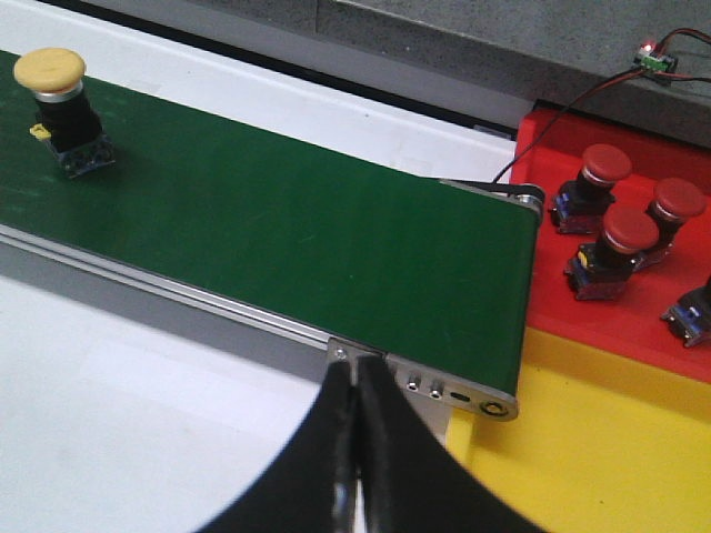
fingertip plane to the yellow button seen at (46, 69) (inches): 9
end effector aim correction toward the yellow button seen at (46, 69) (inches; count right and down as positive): -7, -2
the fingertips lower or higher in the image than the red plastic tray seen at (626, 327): lower
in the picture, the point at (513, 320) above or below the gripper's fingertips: above
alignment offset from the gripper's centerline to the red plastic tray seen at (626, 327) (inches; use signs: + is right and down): 8, 5
